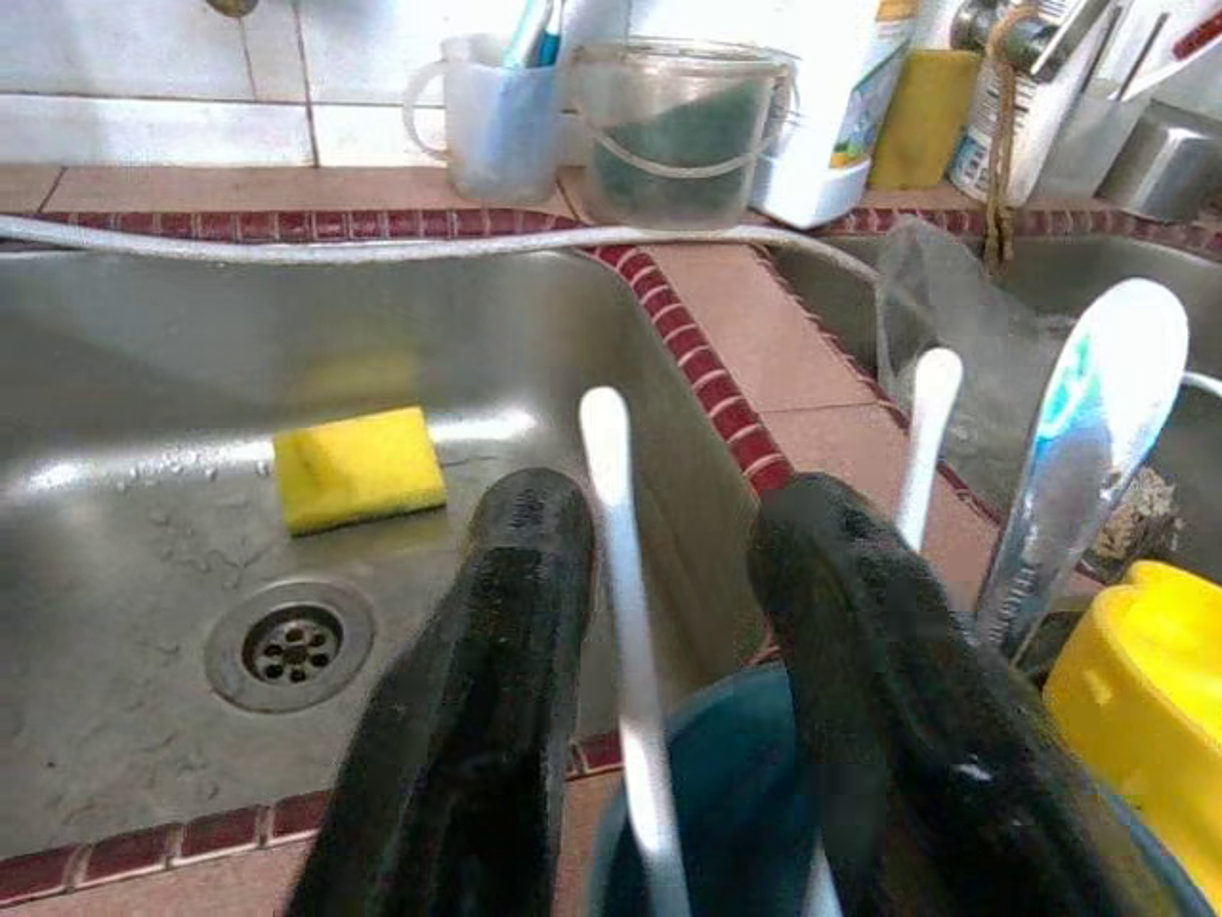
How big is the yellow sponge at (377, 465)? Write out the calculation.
True size ≈ 9.2 cm
Edges: (279, 486), (434, 453)
Size in pixels = √((434 - 279)² + (486 - 453)²) = 158 px
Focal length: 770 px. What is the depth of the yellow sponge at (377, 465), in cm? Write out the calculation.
Depth = focal length · true size / size in pixels = 770 · 9.2 / 158 = 44.8 cm
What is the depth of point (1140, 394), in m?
0.106
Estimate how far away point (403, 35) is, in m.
0.442
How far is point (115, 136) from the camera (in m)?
0.431
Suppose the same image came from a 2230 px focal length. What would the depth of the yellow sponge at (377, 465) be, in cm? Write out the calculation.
Depth = focal length · true size / size in pixels = 2230 · 9.2 / 158 = 129.8 cm
